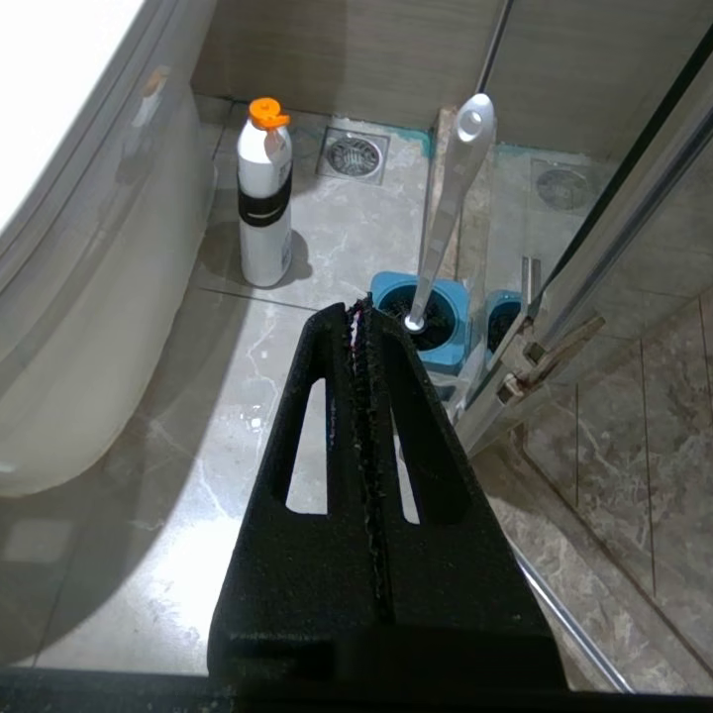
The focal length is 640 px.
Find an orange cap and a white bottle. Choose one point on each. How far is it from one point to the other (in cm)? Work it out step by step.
Orange cap: pixel (265, 107), depth ≈ 61.4 cm
White bottle: pixel (265, 154), depth ≈ 64.3 cm
Offset across the image ≈ 3.7 cm
Depth offset = 64.3 - 61.4 = 2.9 cm
Distance = √(offset across the image² + depth offset²) = √(3.7² + 2.9²) = 4.7 cm
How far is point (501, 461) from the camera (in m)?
0.688
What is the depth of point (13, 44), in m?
0.395
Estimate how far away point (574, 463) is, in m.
0.703
